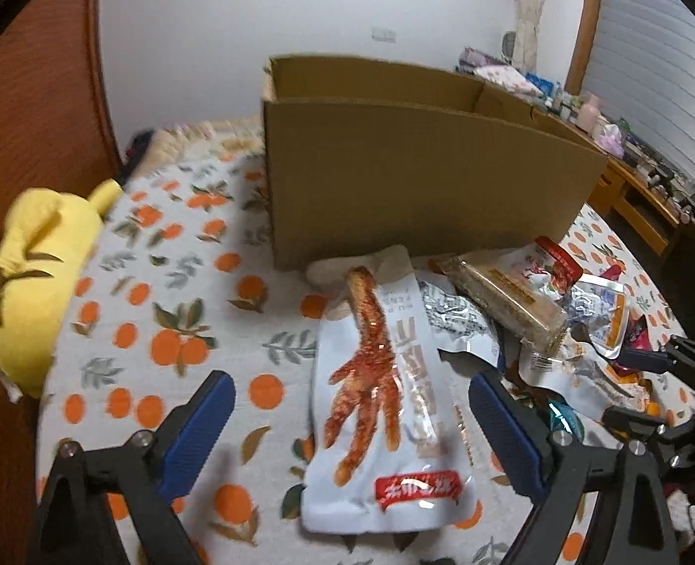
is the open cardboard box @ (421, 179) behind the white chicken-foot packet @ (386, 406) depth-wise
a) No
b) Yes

b

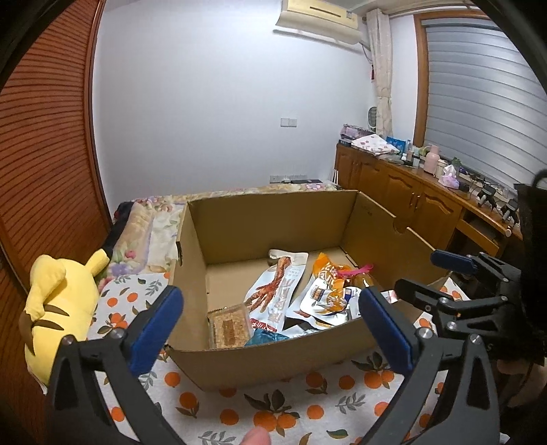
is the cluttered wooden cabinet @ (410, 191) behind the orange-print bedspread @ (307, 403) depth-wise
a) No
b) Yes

b

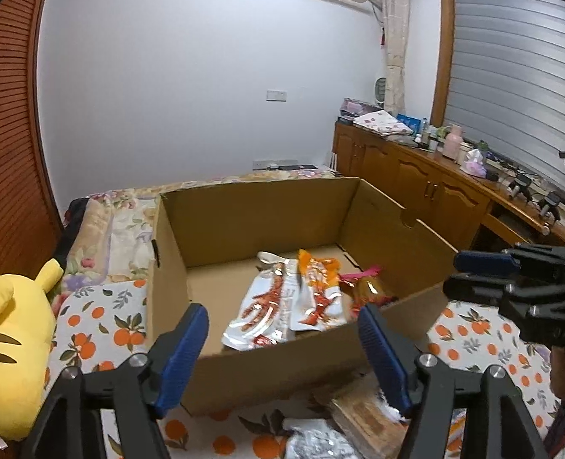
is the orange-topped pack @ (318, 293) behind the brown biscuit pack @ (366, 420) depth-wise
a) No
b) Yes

b

